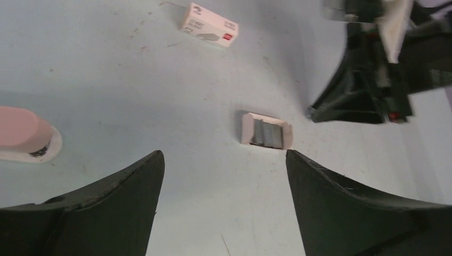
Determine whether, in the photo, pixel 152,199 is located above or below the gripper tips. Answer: below
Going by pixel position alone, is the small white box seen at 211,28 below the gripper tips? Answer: no
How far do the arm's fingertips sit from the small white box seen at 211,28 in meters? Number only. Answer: 0.144
